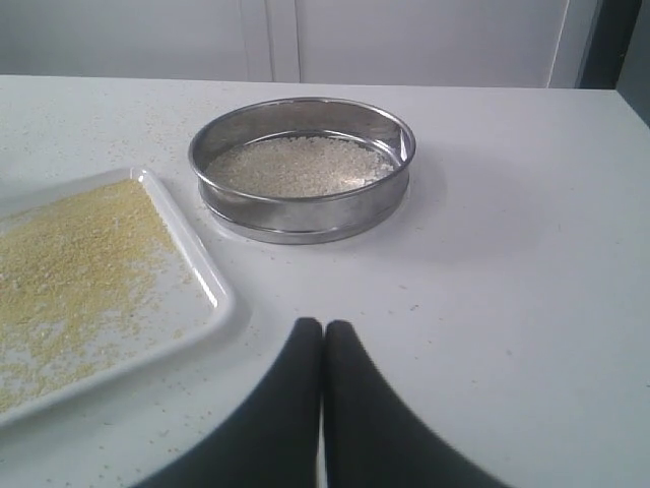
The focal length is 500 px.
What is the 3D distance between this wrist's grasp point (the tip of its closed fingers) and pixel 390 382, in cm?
19.7

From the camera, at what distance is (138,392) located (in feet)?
0.99

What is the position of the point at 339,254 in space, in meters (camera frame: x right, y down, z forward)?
(0.013, 0.026, 0.402)

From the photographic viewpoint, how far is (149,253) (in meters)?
0.41

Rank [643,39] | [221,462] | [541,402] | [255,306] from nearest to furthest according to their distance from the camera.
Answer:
[221,462] < [541,402] < [255,306] < [643,39]

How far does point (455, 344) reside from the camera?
12.72 inches

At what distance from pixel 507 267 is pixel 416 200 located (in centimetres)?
11.1

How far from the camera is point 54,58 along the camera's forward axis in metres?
1.09

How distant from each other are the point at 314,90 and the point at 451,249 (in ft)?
1.24

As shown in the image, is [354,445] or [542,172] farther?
[542,172]

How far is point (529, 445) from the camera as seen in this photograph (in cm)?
26.5

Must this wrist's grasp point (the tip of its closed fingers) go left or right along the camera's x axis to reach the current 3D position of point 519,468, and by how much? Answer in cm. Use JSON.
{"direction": "right", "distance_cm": 10.0}

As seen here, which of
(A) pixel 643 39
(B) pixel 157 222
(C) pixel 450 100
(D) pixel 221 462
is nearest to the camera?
(D) pixel 221 462

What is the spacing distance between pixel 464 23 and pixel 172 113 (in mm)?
576

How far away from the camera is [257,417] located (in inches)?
2.95

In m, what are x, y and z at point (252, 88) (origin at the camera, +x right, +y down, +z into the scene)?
(-0.102, -0.190, 0.716)

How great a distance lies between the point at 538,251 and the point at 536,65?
2.287ft

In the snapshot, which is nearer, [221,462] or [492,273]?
[221,462]

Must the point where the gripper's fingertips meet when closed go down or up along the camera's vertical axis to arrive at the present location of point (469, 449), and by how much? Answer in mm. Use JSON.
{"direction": "down", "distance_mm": 88}

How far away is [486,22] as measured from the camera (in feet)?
3.02

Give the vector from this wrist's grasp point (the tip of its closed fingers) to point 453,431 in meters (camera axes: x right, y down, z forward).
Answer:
(0.071, 0.082, 0.154)

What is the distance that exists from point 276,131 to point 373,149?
112 mm

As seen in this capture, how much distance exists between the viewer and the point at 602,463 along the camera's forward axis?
256mm

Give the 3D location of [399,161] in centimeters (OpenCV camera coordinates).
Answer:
(7.6, -6.1, 50.3)

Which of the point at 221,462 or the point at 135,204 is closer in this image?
the point at 221,462

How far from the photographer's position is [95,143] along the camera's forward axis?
58.7cm

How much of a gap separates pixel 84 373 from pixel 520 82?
0.94 metres
